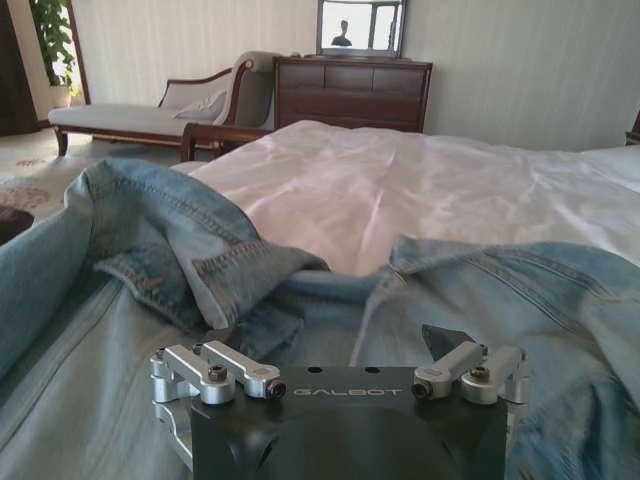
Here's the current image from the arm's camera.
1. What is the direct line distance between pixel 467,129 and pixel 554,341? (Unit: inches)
approx. 131.0 in
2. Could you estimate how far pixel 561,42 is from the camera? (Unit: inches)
approx. 113.8 in
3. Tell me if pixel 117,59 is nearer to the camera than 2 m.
no
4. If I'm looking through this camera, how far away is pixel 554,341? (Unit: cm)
approx. 30.9 cm
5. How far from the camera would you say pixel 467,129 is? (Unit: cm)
approx. 327.9 cm
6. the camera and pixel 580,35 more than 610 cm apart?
no
